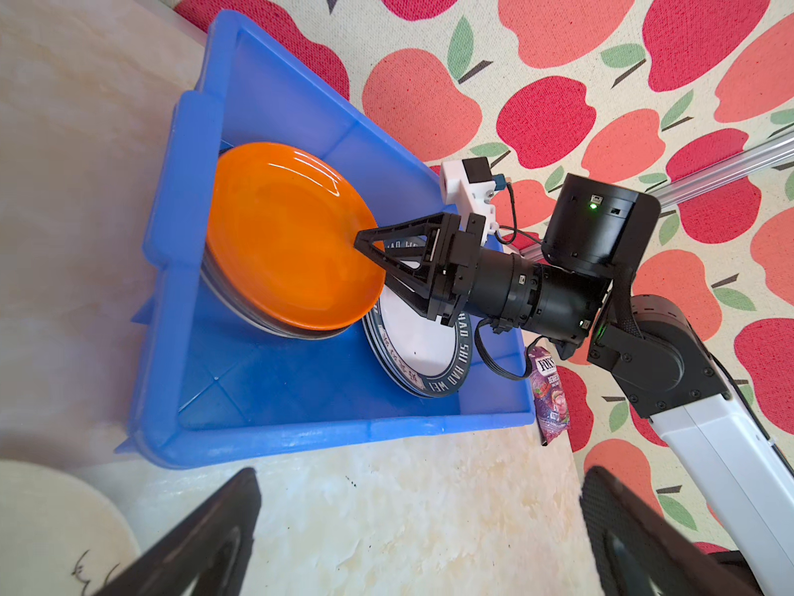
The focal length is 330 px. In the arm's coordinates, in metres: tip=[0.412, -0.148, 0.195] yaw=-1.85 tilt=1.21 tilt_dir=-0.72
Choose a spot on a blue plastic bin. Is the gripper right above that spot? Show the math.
Blue plastic bin: pixel (239, 394)
Where the gripper would land: (186, 499)
Offset right in the image ≈ 0.012 m
Offset up in the image ≈ 0.059 m
Image right, in the arm's axes = (cos(yaw), sin(yaw)) = (cos(-1.85), sin(-1.85)) = (-0.276, -0.961)
Image up, in the arm's axes = (-sin(yaw), cos(yaw)) = (0.961, -0.276)
Move = offset right × image right + offset up × image up = 0.012 × (-0.276, -0.961) + 0.059 × (0.961, -0.276) = (0.053, -0.028) m
Goal = tip + move = (0.412, -0.148) + (0.053, -0.028) = (0.465, -0.176) m
Length of the move = √(0.053² + (-0.028)²) = 0.060 m
Lined up (within 0.02 m)? 0.060 ≥ 0.02, so no
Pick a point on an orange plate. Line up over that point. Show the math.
Orange plate: pixel (289, 214)
Where the gripper would land: (186, 499)
Offset right in the image ≈ 0.002 m
Offset up in the image ≈ 0.188 m
Image right, in the arm's axes = (cos(yaw), sin(yaw)) = (cos(-1.85), sin(-1.85)) = (-0.276, -0.961)
Image up, in the arm's axes = (-sin(yaw), cos(yaw)) = (0.961, -0.276)
Move = offset right × image right + offset up × image up = 0.002 × (-0.276, -0.961) + 0.188 × (0.961, -0.276) = (0.180, -0.054) m
Goal = tip + move = (0.412, -0.148) + (0.180, -0.054) = (0.592, -0.202) m
Length of the move = √(0.180² + (-0.054)²) = 0.188 m
Lined up before the move (within 0.02 m)? 0.188 ≥ 0.02, so no
